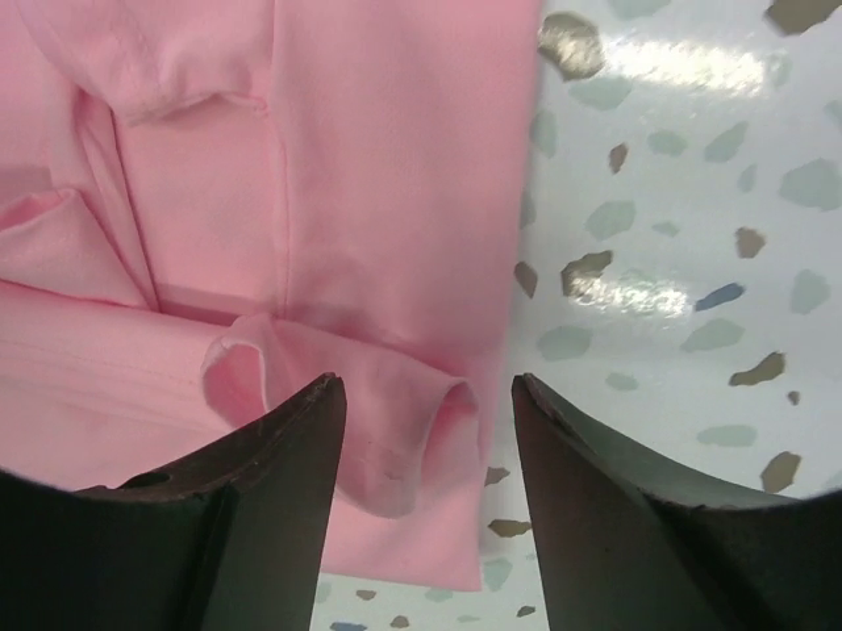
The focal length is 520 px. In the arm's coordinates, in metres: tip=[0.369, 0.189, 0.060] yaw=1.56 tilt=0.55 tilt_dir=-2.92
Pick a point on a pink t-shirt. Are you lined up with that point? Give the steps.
Pink t-shirt: pixel (261, 197)
Where the gripper would land: (433, 366)
Gap right in the picture ≈ -0.065 m
Gap up in the picture ≈ 0.048 m
Picture right, in the arm's axes = (cos(yaw), sin(yaw)) = (cos(1.56), sin(1.56)) = (0.011, 1.000)
Picture up, in the arm's axes = (-sin(yaw), cos(yaw)) = (-1.000, 0.011)
Move = gap right × picture right + gap up × picture up = -0.065 × (0.011, 1.000) + 0.048 × (-1.000, 0.011) = (-0.049, -0.064) m
Goal = tip + move = (0.369, 0.189) + (-0.049, -0.064) = (0.320, 0.125) m
Length of the move = √((-0.049)² + (-0.064)²) = 0.081 m
Lined up (within 0.02 m)? 0.081 ≥ 0.02, so no
